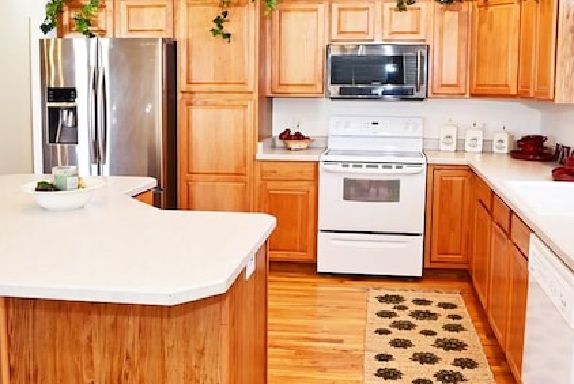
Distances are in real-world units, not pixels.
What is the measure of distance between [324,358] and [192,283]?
1.87m

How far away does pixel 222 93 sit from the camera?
493cm

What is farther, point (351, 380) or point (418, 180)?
point (418, 180)

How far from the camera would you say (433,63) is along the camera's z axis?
495 cm

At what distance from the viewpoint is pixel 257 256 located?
7.76 feet

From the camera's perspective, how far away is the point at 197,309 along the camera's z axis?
1889mm

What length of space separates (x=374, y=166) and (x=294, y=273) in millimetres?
1002

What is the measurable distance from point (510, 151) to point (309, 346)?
7.98 ft

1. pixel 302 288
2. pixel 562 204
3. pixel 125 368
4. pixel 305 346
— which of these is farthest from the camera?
pixel 302 288

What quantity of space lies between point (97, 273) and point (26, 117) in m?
5.21

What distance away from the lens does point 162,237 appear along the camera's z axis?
86.1 inches

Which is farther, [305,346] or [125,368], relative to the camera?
[305,346]

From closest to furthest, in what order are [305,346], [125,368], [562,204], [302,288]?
[125,368]
[562,204]
[305,346]
[302,288]

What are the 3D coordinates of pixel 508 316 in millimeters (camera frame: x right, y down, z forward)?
(1028, 579, 3095)

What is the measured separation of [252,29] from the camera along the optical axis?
4.83 m

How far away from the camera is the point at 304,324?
3.92 meters

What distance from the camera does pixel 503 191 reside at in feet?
10.9

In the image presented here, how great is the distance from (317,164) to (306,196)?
252 millimetres

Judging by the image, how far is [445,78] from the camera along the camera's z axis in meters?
4.96

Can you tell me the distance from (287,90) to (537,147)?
188cm

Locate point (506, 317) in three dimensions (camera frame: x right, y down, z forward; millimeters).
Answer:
(1032, 591, 3126)

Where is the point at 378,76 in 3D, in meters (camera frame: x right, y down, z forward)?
(0.68, -0.85, 4.96)

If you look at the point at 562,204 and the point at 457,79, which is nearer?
the point at 562,204
